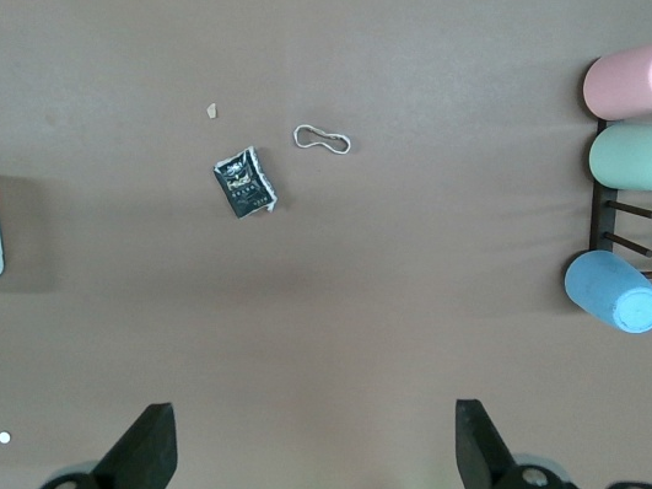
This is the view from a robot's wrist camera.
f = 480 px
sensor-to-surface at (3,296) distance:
677mm
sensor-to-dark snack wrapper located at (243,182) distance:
580mm
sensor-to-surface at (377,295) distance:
632mm
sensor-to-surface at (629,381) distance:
630mm
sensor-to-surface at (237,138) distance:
599mm
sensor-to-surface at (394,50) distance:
559mm
